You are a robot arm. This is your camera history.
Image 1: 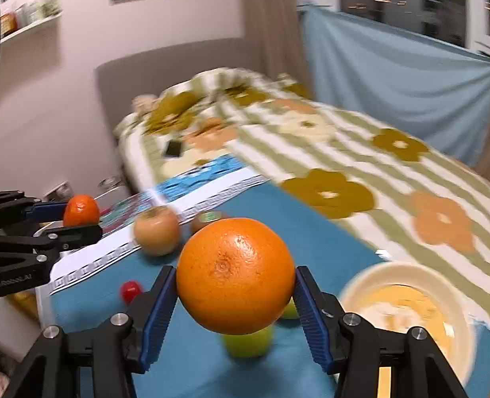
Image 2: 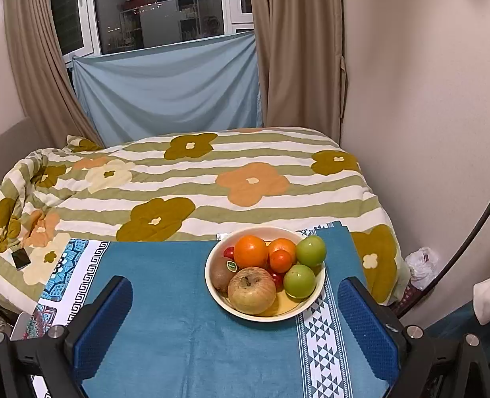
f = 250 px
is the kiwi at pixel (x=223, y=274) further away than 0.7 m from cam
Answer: no
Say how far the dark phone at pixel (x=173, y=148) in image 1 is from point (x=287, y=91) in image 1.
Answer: 0.959 m
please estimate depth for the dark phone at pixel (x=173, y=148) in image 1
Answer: 0.976 m
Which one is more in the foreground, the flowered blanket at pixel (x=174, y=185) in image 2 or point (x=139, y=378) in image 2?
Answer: point (x=139, y=378) in image 2
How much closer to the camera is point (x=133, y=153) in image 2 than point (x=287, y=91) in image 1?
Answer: 0.305 m
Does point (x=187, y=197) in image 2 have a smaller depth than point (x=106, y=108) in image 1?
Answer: yes
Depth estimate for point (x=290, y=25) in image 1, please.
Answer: 1.312 m
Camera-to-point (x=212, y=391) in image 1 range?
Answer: 0.185 m
